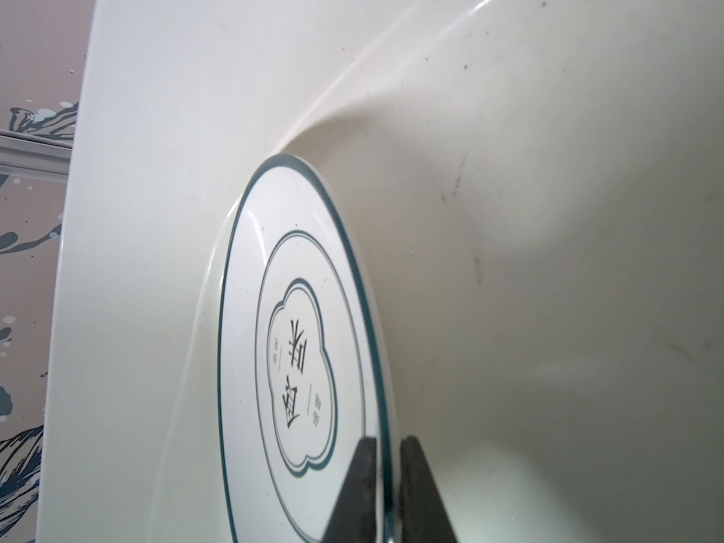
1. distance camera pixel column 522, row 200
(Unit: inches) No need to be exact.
It's 4 in away.
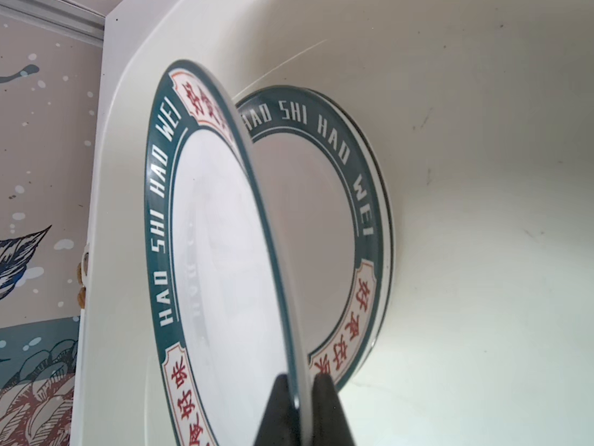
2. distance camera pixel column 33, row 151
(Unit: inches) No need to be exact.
It's 22 in away.
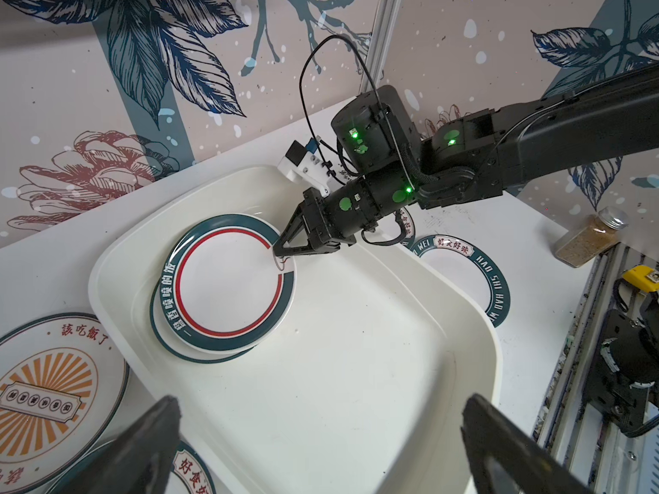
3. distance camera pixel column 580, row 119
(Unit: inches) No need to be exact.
It's 9 in away.
